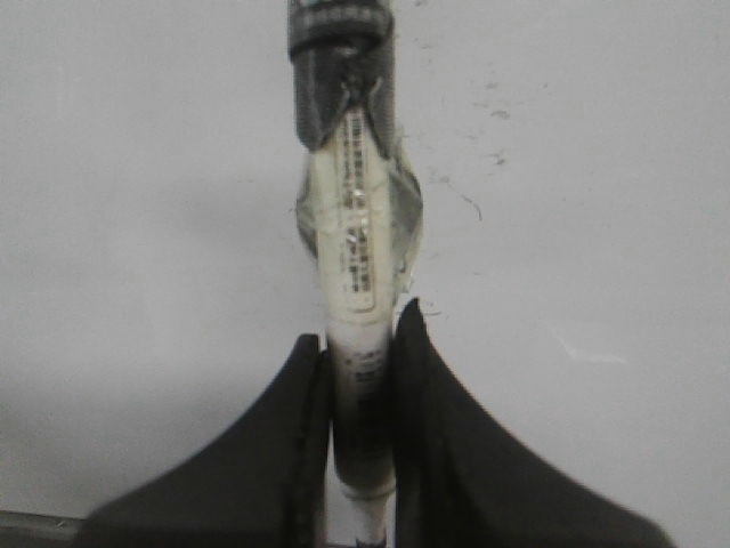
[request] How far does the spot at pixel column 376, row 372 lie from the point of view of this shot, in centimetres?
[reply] 10.8 centimetres
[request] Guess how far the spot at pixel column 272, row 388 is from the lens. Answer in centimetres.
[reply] 9.2 centimetres
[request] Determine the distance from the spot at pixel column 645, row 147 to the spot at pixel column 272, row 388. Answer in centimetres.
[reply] 18.1 centimetres
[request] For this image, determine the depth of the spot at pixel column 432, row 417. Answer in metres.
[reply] 0.080 metres
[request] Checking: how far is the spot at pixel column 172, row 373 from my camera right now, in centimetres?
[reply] 28.9 centimetres
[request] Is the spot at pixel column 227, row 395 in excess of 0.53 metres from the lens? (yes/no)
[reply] no
